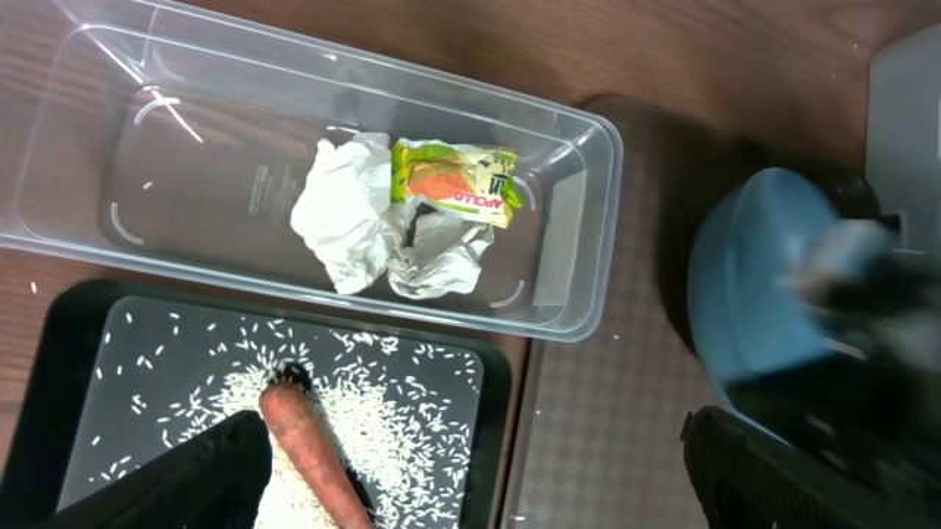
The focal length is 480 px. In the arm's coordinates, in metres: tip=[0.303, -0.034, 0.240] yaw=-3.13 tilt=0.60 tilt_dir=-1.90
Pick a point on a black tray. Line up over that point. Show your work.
Black tray: pixel (63, 376)
Where the gripper would land: (391, 350)
Gap right in the image ≈ -0.195 m
Gap up in the image ≈ -0.016 m
Image right, in the arm's axes = (cos(yaw), sin(yaw)) = (cos(-3.13), sin(-3.13)) = (-1.000, -0.012)
Image up, in the arm's axes = (-sin(yaw), cos(yaw)) = (0.012, -1.000)
Move = gap right × image right + gap up × image up = -0.195 × (-1.000, -0.012) + (-0.016) × (0.012, -1.000) = (0.195, 0.018) m
New position = tip + move = (0.303, -0.034) + (0.195, 0.018) = (0.498, -0.016) m
Distance to move = √(0.195² + 0.018²) = 0.196 m
Lined up before moving (within 0.02 m)? 0.196 ≥ 0.02, so no
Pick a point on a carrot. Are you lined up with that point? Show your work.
Carrot: pixel (291, 420)
Where the gripper would land: (391, 350)
Gap right in the image ≈ -0.061 m
Gap up in the image ≈ -0.041 m
Image right, in the arm's axes = (cos(yaw), sin(yaw)) = (cos(-3.13), sin(-3.13)) = (-1.000, -0.012)
Image up, in the arm's axes = (-sin(yaw), cos(yaw)) = (0.012, -1.000)
Move = gap right × image right + gap up × image up = -0.061 × (-1.000, -0.012) + (-0.041) × (0.012, -1.000) = (0.061, 0.042) m
New position = tip + move = (0.303, -0.034) + (0.061, 0.042) = (0.364, 0.008) m
Distance to move = √(0.061² + 0.042²) = 0.074 m
Lined up (within 0.02 m)? 0.074 ≥ 0.02, so no
